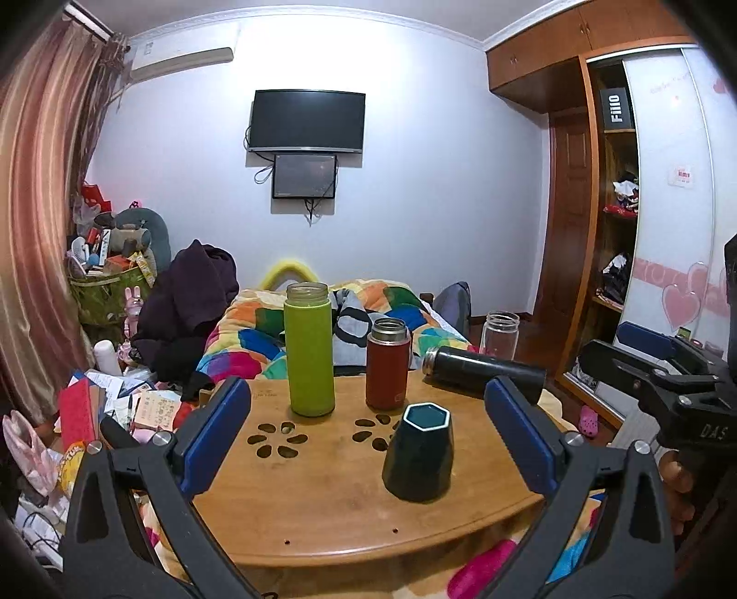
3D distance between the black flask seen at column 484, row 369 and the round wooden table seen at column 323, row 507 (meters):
0.31
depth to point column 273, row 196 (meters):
1.64
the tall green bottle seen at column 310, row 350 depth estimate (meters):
0.35
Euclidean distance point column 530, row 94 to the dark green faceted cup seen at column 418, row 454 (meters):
2.61
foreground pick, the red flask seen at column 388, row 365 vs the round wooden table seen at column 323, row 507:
round wooden table
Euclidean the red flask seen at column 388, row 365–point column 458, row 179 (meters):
1.97
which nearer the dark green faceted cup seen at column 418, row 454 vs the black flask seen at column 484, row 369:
dark green faceted cup
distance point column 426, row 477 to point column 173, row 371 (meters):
0.76
